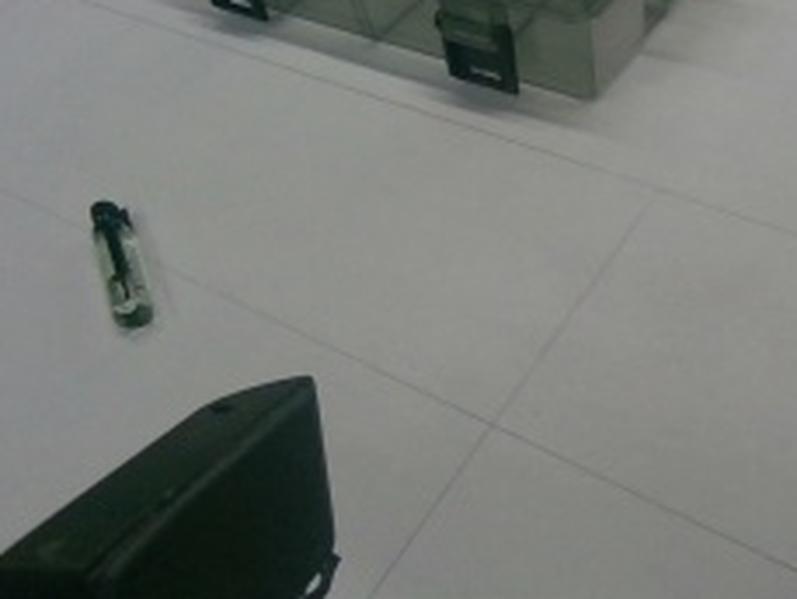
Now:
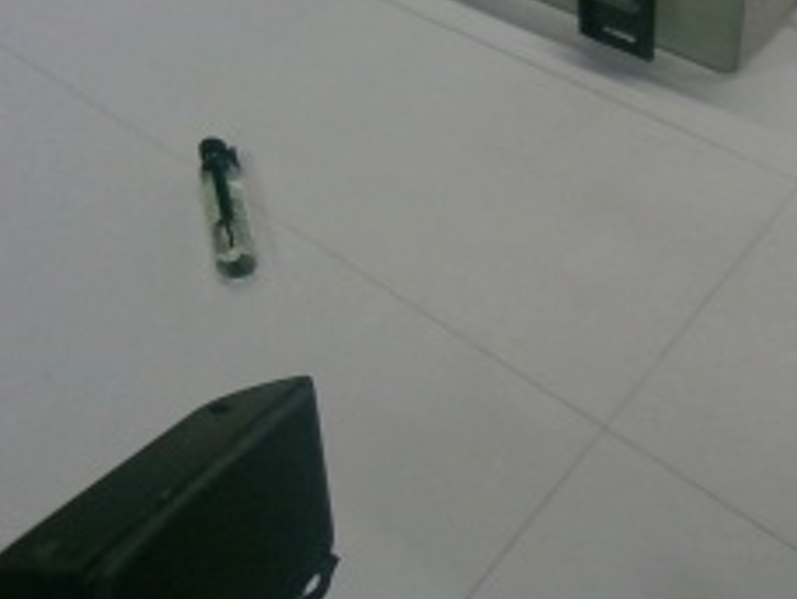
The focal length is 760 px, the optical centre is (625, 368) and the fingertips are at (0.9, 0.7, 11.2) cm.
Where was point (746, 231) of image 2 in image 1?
[613, 237]
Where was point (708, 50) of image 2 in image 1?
[567, 80]
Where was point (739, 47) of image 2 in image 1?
[594, 75]
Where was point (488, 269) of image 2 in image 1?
[375, 295]
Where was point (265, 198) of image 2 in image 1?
[158, 252]
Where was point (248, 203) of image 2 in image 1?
[143, 258]
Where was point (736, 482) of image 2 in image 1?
[617, 460]
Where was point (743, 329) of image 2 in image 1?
[615, 323]
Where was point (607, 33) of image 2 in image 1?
[475, 73]
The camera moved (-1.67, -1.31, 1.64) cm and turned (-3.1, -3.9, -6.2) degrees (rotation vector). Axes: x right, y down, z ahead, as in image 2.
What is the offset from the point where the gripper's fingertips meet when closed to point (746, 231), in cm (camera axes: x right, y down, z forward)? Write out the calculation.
In image 1: (613, 237)
Lens distortion: small
Corrected for the turn = (613, 237) rotated by (3.1, 3.9, 6.2) degrees = (681, 196)
Shift in x = 681 − 746 = -65 px
Pixels from centre = 681 − 625 = 56 px
Depth = (focal length × move right − pixels from centre × move ahead) ÷ shift = (760 × (-1.67) − 56 × 1.64) ÷ (-65) = (-1269.2 − 91.84) ÷ (-65) = -1361.04 ÷ (-65) = 20.9 cm
Right of the camera = (x − centre x) × depth ÷ focal length = (746 − 625) × 20.9 ÷ 760 = 3.3 cm
Down from the camera = (y − centre y) × depth ÷ focal length = (231 − 368) × 20.9 ÷ 760 = -3.8 cm
Offset = (right, down, depth) − fingertips = (3.3, -3.8, 20.9) − (0.9, 0.7, 11.2) = (2.4, -4.5, 9.7) cm
Would closing now pinch that exact spot? no
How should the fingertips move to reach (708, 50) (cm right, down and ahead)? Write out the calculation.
In image 1: (567, 80)
Lens distortion: small
Corrected for the turn = (567, 80) rotated by (3.1, 3.9, 6.2) degrees = (652, 31)
Shift in x = 652 − 708 = -56 px
Pixels from centre = 652 − 625 = 27 px
Depth = (focal length × move right − pixels from centre × move ahead) ÷ shift = (760 × (-1.67) − 27 × 1.64) ÷ (-56) = (-1269.2 − 44.28) ÷ (-56) = -1313.48 ÷ (-56) = 23.5 cm
Right of the camera = (x − centre x) × depth ÷ focal length = (708 − 625) × 23.5 ÷ 760 = 2.6 cm
Down from the camera = (y − centre y) × depth ÷ focal length = (50 − 368) × 23.5 ÷ 760 = -9.8 cm
Offset = (right, down, depth) − fingertips = (2.6, -9.8, 23.5) − (0.9, 0.7, 11.2) = (1.7, -10.5, 12.3) cm
Would closing now pinch that exact spot? no
